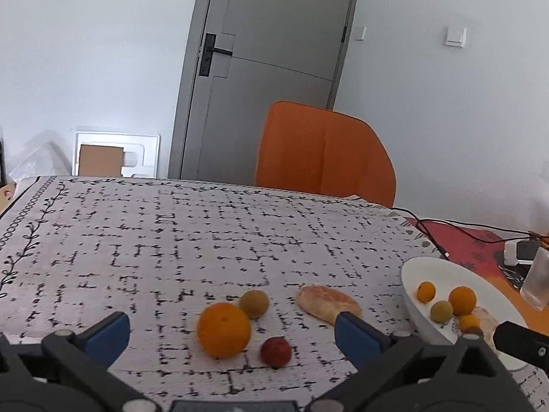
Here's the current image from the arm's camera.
Between the dark red fruit at <276, 352> and the small orange fruit at <223, 330>, which is tinier in actual size? Answer: the dark red fruit
Camera-relative depth: does the white plate at <446, 274> move closer or farther to get to the small orange fruit at <223, 330>? Answer: closer
in the frame, does the dark red fruit at <276, 352> sit left or right of the speckled cloth at <78, 251>? Answer: right
The dark red fruit at <276, 352> is where the white plate at <446, 274> needs to go. Does it have to move closer to the camera or farther from the camera? Answer: closer
The small orange fruit at <223, 330> is the destination. Which way should the white plate at <446, 274> be pushed: left or right? Answer: left
